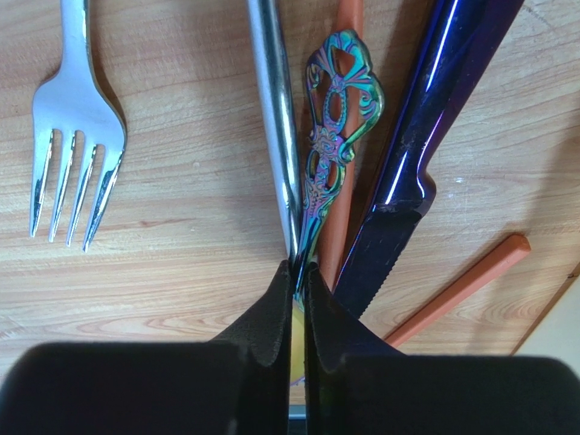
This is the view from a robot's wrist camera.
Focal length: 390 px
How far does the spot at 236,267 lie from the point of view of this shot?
16.1 cm

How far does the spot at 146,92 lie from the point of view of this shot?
9.9 cm

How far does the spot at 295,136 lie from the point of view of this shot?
10.5 cm

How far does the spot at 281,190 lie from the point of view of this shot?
11.6 cm

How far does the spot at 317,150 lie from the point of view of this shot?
10.4 cm

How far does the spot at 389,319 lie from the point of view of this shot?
19.3 cm

